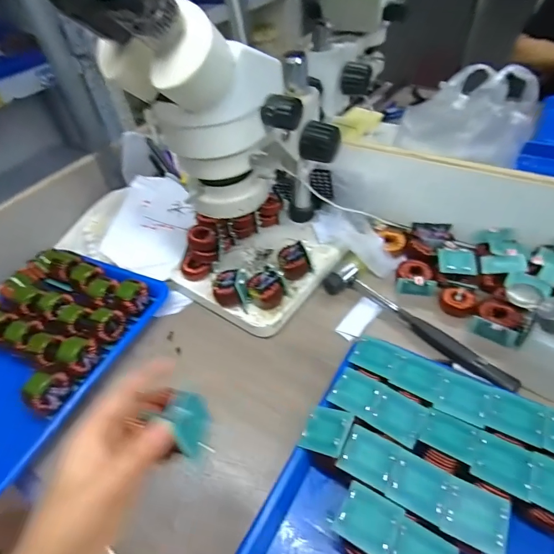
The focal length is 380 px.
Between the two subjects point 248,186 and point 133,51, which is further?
point 248,186

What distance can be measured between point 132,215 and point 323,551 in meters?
0.531

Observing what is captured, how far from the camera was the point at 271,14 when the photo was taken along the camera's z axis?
78.05 inches

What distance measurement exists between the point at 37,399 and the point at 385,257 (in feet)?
1.611

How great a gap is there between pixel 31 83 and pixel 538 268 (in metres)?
1.364

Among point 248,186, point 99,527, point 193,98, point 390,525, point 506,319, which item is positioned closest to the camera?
point 99,527

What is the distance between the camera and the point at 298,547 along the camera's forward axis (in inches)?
13.53

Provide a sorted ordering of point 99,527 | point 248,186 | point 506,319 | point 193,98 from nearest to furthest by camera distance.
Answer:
point 99,527 < point 193,98 < point 248,186 < point 506,319

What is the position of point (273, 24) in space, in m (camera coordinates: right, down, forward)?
(-0.016, -1.322, 1.978)

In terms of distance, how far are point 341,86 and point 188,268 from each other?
41.9 cm

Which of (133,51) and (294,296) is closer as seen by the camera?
(133,51)

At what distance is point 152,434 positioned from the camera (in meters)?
0.246

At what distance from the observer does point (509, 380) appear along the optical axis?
0.429m

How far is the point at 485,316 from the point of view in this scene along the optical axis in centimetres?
48.2

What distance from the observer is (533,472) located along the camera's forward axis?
32.7 centimetres

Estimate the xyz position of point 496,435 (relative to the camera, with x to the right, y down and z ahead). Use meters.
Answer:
(0.208, 0.150, 0.360)

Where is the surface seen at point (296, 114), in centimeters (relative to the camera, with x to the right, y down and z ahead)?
(1.9, -16.3, 37.9)

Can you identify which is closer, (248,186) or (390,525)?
(390,525)

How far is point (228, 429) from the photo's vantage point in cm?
42.2

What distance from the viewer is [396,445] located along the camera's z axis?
0.351 metres

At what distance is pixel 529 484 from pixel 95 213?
2.232 ft

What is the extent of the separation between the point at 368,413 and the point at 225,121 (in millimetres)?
316

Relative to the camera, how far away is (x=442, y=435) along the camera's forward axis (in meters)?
0.353
